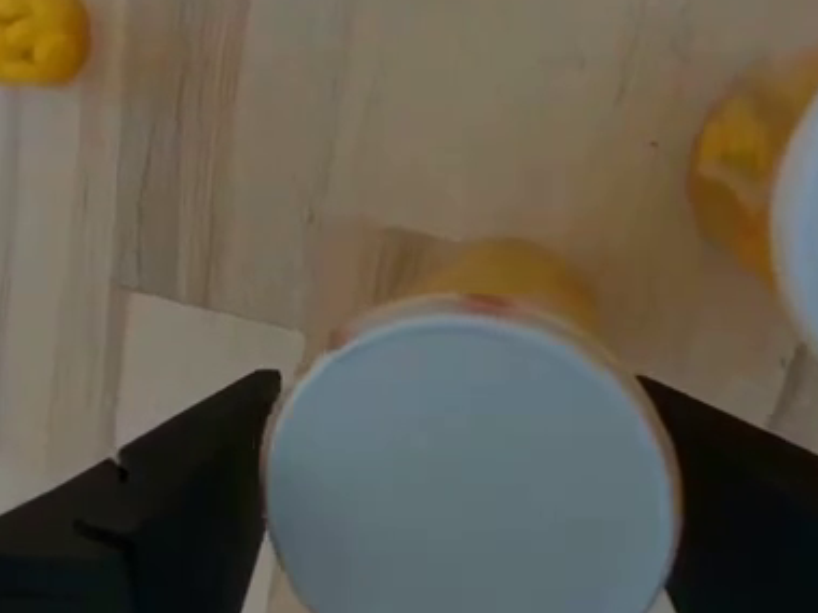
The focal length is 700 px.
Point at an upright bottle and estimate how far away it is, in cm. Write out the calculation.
Position in the image: (462, 480)
Opposite edges: (289, 581), (646, 392)
Apparent size = sqrt((646 - 289)^2 + (581 - 392)^2) = 404 px
True size ≈ 4.5 cm
Distance from the camera = focal length * true size / apparent size = 700 * 4.5 / 404 = 7.8 cm
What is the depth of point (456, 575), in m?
0.076
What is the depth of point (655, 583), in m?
0.073
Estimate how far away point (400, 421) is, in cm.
7.3
